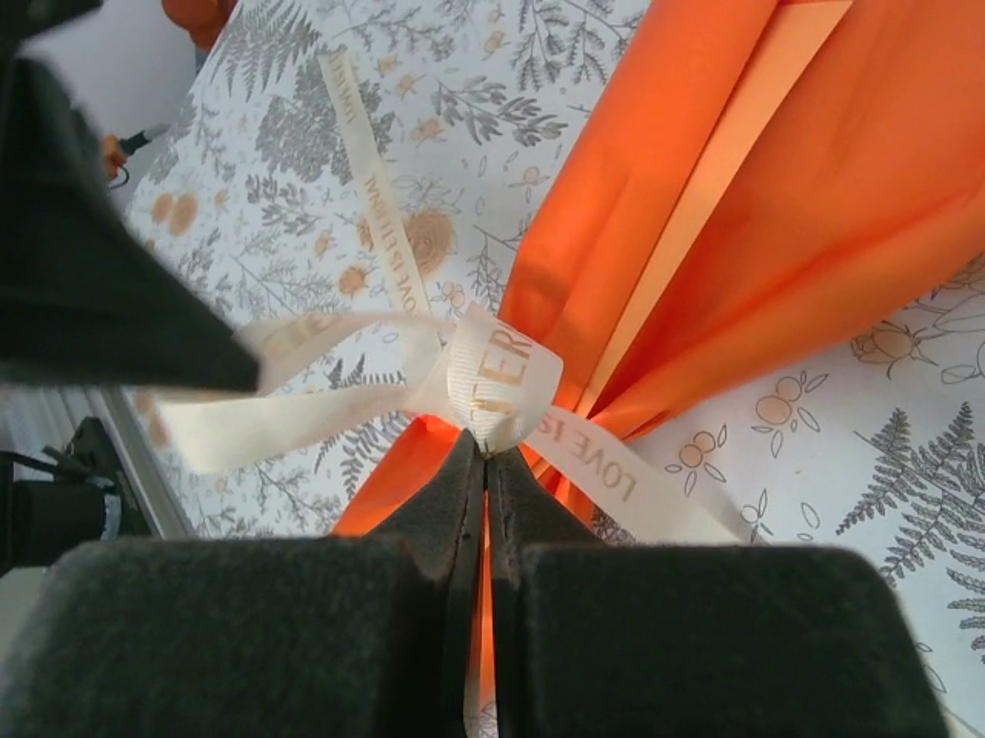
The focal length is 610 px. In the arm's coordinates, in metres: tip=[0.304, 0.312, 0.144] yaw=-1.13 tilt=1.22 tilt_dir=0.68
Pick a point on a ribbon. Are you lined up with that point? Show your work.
Ribbon: pixel (507, 386)
Going straight down, the gripper lands at: (614, 475)
Gap right in the image ≈ 0.018 m, after correcting for the viewing angle (in raw pixels, the point is left of the landing spot)
Gap up in the image ≈ 0.008 m
Image right, in the arm's axes = (cos(yaw), sin(yaw)) = (cos(-1.13), sin(-1.13)) = (0.427, -0.904)
Image up, in the arm's axes = (-sin(yaw), cos(yaw)) = (0.904, 0.427)
Move = gap right × image right + gap up × image up = 0.018 × (0.427, -0.904) + 0.008 × (0.904, 0.427) = (0.015, -0.013) m
New position = tip + move = (0.304, 0.312) + (0.015, -0.013) = (0.319, 0.299) m
Length of the move = √(0.015² + (-0.013)²) = 0.01985 m
Lined up (within 0.02 m)? 0.01985 < 0.02, so yes
